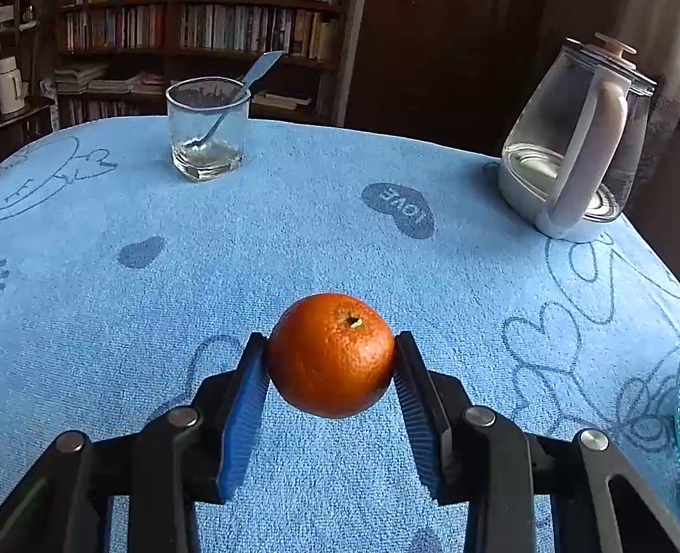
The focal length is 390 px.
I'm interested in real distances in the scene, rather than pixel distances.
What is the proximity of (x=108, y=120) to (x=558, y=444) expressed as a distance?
1.580 feet

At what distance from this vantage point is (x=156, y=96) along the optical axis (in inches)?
63.22

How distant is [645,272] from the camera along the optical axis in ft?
1.082

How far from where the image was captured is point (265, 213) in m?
0.298

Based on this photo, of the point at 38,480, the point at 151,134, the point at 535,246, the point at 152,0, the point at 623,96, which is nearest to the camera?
the point at 38,480

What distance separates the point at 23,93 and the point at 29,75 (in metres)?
0.368

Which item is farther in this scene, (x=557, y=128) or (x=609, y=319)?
(x=557, y=128)

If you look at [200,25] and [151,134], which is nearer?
[151,134]

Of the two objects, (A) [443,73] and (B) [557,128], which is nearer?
(B) [557,128]

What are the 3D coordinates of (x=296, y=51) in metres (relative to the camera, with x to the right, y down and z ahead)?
(-0.187, -0.973, 1.489)

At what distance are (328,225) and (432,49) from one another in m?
1.654

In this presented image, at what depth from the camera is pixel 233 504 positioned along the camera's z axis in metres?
0.148

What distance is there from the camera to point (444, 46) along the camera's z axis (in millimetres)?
1526

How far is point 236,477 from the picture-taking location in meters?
0.075

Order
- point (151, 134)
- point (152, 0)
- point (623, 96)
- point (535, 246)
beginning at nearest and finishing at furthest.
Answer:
point (623, 96)
point (535, 246)
point (151, 134)
point (152, 0)

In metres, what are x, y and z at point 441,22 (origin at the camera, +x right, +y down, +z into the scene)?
(0.474, -1.136, 1.452)

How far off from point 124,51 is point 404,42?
1.407 meters

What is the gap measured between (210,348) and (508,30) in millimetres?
1863

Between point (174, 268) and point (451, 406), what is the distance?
20.3 centimetres

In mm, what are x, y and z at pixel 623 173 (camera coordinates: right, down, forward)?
(291, -98, 311)

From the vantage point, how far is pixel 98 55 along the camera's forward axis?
1599 mm

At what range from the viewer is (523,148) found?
38.3 cm

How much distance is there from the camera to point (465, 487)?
0.068 metres
